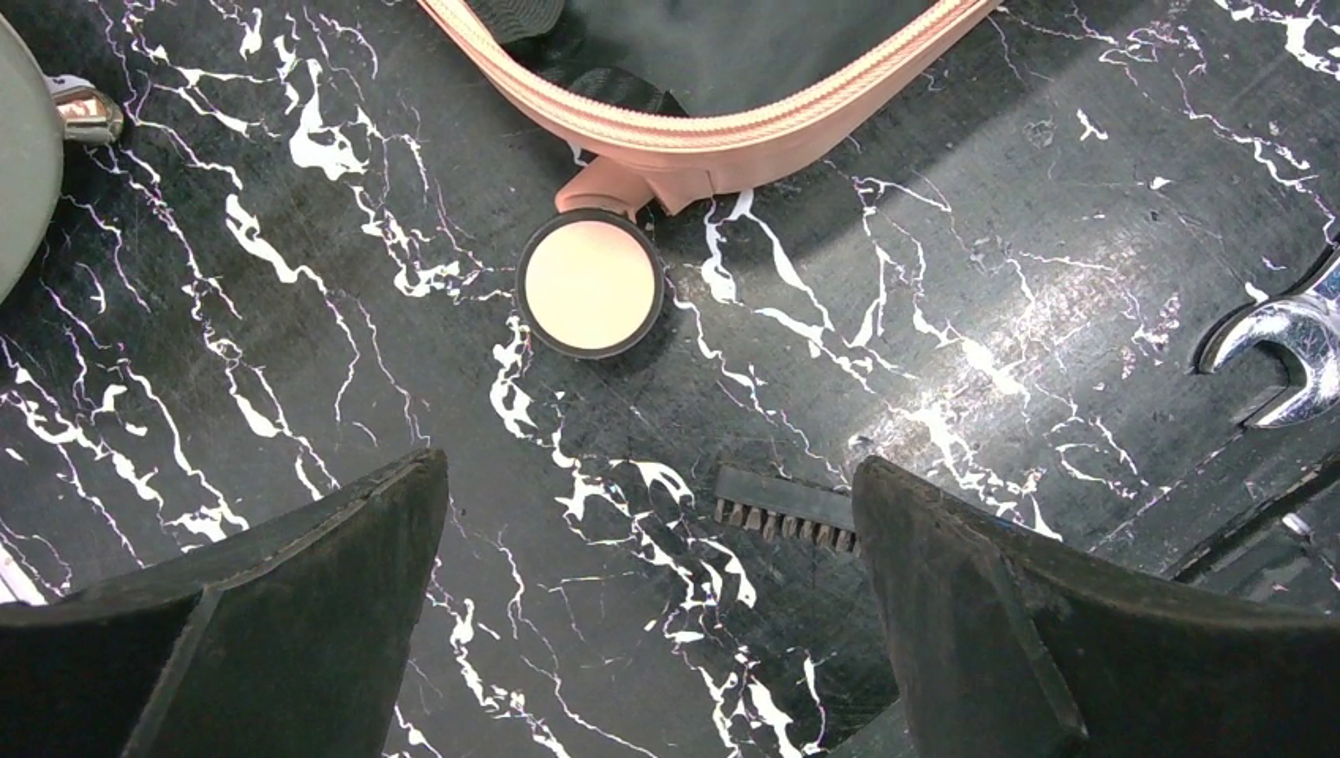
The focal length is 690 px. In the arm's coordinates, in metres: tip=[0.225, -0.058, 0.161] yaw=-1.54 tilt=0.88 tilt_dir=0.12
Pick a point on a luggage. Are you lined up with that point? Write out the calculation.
Luggage: pixel (710, 90)
Spot straight below the gripper: (689, 426)
Gap right in the image ~ 0.010 m
Gap up in the image ~ 0.135 m
Image right, in the arm's axes = (cos(yaw), sin(yaw)) = (cos(-1.54), sin(-1.54)) = (0.031, -1.000)
Image up, in the arm's axes = (-sin(yaw), cos(yaw)) = (1.000, 0.031)
Move = gap right * image right + gap up * image up = 0.010 * (0.031, -1.000) + 0.135 * (1.000, 0.031) = (0.135, -0.006) m
New position = tip + move = (0.225, -0.058) + (0.135, -0.006) = (0.360, -0.064) m
Distance to move = sqrt(0.135**2 + (-0.006)**2) = 0.135 m
Lined up (within 0.02 m)? 0.135 >= 0.02, so no
